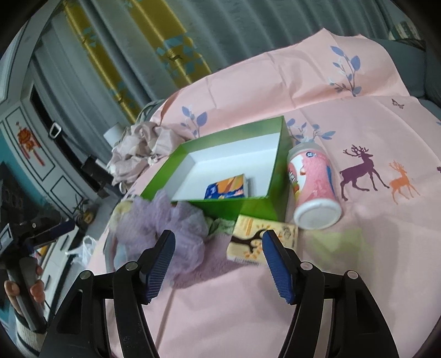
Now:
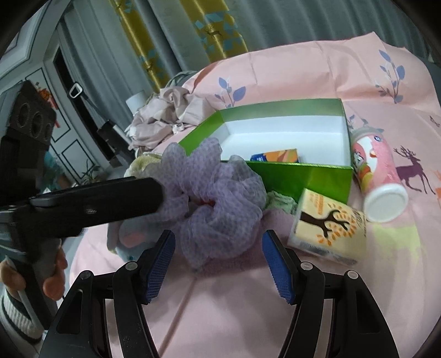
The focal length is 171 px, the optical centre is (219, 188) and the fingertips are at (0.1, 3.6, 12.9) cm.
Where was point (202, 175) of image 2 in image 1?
[160, 218]
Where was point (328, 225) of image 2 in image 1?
[254, 243]
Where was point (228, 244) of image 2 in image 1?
[184, 263]
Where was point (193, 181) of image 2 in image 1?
[155, 222]
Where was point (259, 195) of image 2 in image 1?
[200, 227]
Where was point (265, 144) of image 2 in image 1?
[223, 170]
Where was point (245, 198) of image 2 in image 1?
[189, 231]
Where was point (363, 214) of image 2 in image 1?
[293, 227]
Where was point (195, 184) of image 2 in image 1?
[157, 225]
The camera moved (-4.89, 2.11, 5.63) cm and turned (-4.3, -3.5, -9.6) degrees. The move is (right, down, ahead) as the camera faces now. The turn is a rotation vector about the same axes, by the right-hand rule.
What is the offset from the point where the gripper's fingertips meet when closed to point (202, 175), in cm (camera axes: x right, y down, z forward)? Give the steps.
Same point in image 1: (160, 218)
Lens distortion: too large to triangulate
Depth by eye: about 14.1 cm
Right of the camera = (x - centre x) * depth / focal length = (202 - 219) * 14.1 / 171 = -1.4 cm
Down from the camera = (y - centre y) * depth / focal length = (175 - 188) * 14.1 / 171 = -1.1 cm
From the fingertips = (right, down, depth) - fingertips = (-1.4, -1.1, 14.1) - (0.1, 3.6, 12.9) = (-1.5, -4.7, 1.2) cm
Between the fingers? no
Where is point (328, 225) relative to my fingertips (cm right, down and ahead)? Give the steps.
Same point in image 1: (254, 243)
Lens distortion: too large to triangulate
Depth by eye: about 11.2 cm
Right of the camera: about 8.7 cm
Down from the camera: about 2.9 cm
From the fingertips = (right, down, depth) - fingertips = (8.7, 2.9, 11.2) - (0.1, 3.6, 12.9) = (8.6, -0.7, -1.7) cm
Between the fingers? no
